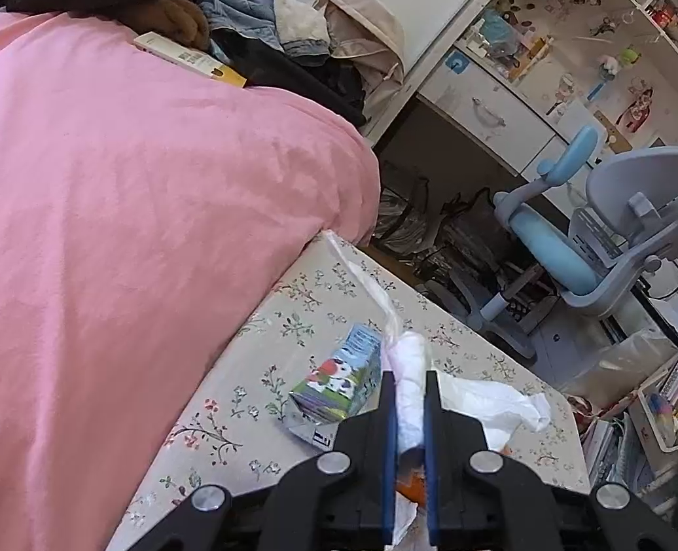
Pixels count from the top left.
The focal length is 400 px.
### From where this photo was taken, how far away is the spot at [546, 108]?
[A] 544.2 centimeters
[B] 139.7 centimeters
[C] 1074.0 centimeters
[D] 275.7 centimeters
B

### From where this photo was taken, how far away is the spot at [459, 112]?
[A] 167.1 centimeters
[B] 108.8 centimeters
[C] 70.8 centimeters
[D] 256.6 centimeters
B

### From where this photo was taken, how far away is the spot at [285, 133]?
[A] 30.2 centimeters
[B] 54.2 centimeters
B

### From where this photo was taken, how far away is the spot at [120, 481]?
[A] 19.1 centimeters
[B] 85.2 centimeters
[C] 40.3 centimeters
A

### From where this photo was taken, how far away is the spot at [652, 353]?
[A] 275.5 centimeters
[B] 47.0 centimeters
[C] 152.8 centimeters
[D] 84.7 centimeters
D

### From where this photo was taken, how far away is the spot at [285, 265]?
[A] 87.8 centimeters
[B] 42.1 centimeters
B

